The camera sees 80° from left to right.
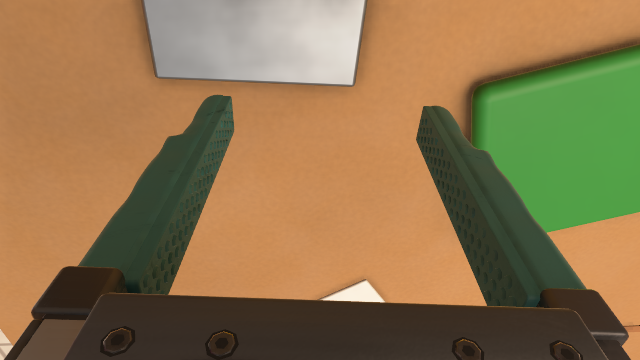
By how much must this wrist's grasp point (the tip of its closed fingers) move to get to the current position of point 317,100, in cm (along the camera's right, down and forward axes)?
(-0.5, -3.0, 10.8)

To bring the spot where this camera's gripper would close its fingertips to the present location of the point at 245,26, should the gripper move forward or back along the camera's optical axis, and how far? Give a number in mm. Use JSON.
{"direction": "forward", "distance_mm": 60}

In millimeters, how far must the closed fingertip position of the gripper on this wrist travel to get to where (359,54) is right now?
97

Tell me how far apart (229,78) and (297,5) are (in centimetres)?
6.2

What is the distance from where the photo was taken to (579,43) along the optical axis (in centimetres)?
26.6

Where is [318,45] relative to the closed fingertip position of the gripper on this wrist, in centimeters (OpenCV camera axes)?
(-0.4, -5.7, 7.0)

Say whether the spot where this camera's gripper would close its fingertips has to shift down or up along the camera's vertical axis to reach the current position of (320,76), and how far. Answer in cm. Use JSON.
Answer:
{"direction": "up", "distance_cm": 4.1}

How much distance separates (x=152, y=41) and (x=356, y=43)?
0.123 meters

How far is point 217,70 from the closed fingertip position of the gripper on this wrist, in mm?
109

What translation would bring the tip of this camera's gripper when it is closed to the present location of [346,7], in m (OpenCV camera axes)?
(0.013, -0.075, 0.058)

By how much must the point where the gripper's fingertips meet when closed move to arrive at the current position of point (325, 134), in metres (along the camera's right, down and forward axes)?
(0.001, -0.008, 0.126)

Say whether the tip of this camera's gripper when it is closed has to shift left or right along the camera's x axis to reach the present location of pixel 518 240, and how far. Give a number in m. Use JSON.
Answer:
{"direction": "right", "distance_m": 0.046}

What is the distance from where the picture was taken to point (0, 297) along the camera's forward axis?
1.218 feet

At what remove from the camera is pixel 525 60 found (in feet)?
0.885

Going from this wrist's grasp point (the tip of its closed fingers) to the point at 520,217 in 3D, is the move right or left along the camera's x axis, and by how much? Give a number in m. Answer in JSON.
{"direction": "right", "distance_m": 0.051}

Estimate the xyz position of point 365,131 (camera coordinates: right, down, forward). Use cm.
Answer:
(3.5, -3.7, 29.4)

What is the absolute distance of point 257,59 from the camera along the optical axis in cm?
23.8

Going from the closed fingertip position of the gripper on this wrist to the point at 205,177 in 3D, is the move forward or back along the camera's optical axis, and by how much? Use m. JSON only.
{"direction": "back", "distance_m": 0.041}

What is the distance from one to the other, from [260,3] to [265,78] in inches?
1.78

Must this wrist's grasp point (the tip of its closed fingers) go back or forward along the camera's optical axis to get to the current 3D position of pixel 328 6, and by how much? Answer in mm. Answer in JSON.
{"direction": "forward", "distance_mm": 57}
